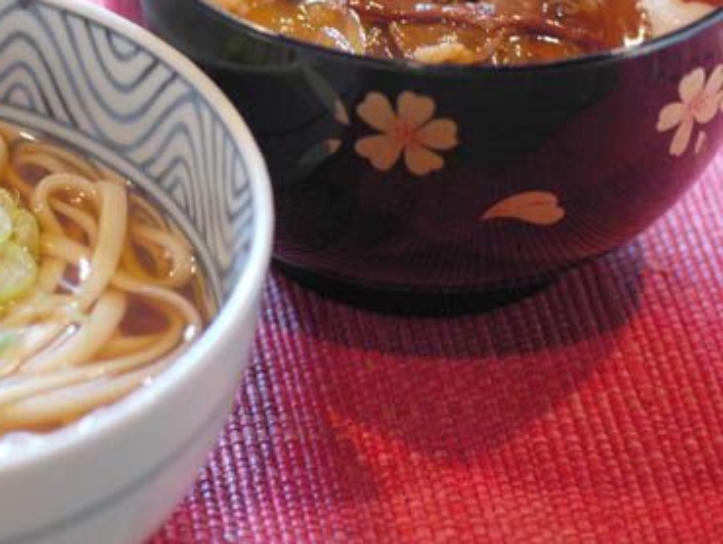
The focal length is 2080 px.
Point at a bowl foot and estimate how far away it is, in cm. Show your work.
Position in the image: (411, 296)
Edges: (274, 265), (542, 288)
Size in the image = sqrt((542 - 274)**2 + (288 - 265)**2) = 269 px
Physical size ~ 5.2 cm
Distance = focal length * physical size / size in the image = 2080 * 5.2 / 269 = 40.2 cm
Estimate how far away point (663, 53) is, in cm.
36.1
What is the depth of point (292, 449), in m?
0.381
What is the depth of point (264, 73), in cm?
36.9
